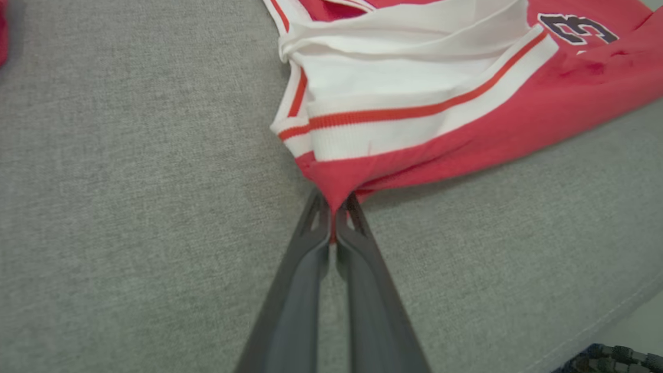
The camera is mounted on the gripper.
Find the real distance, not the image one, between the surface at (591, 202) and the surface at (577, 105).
Around 6.0 cm, point to point.
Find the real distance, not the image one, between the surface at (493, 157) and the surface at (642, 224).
Around 12.7 cm, point to point.
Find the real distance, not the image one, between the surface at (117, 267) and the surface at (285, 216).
Around 6.9 cm, point to point.
